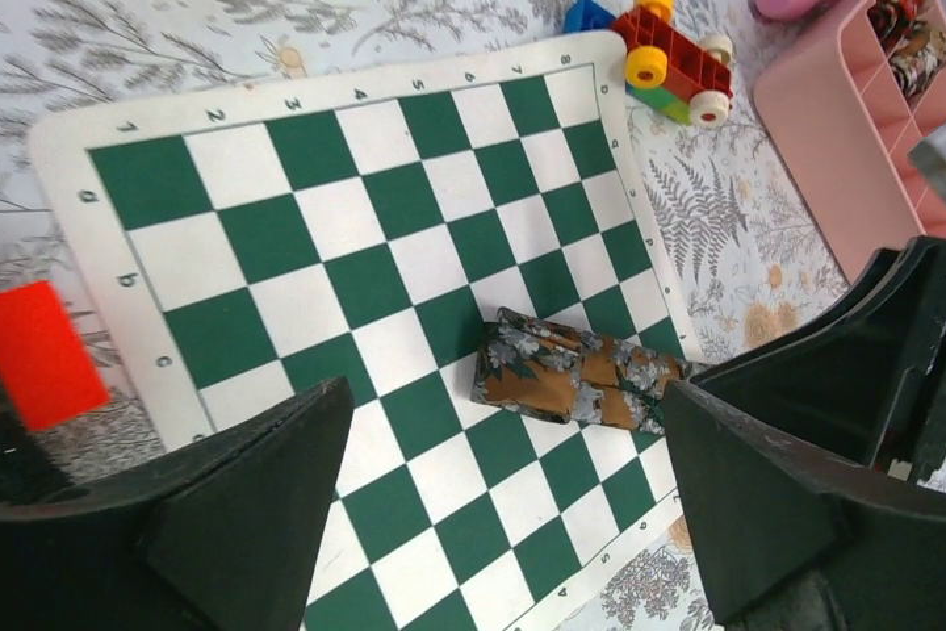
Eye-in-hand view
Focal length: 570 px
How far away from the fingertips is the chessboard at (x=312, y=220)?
7.0 inches.
